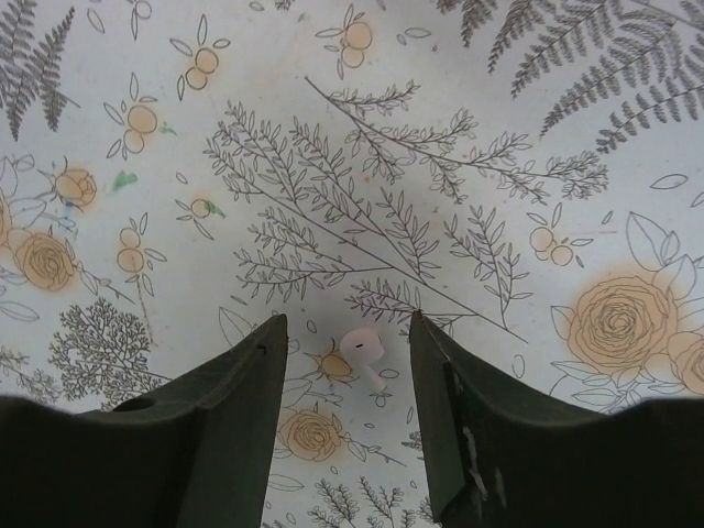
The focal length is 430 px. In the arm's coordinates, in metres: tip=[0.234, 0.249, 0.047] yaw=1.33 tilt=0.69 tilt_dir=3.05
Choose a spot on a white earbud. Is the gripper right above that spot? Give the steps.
White earbud: pixel (360, 347)
Going straight down, the gripper lands at: (359, 298)
Offset right in the picture ≈ 0.000 m
Offset up in the picture ≈ -0.023 m
Picture right, in the arm's axes = (cos(yaw), sin(yaw)) = (cos(1.33), sin(1.33)) = (0.238, 0.971)
Picture up, in the arm's axes = (-sin(yaw), cos(yaw)) = (-0.971, 0.238)
Move = offset right × picture right + offset up × picture up = 0.000 × (0.238, 0.971) + (-0.023) × (-0.971, 0.238) = (0.022, -0.005) m
Goal = tip + move = (0.234, 0.249) + (0.022, -0.005) = (0.256, 0.244) m
Distance to move = √(0.022² + (-0.005)²) = 0.023 m
Lined up (within 0.02 m)? 0.023 ≥ 0.02, so no
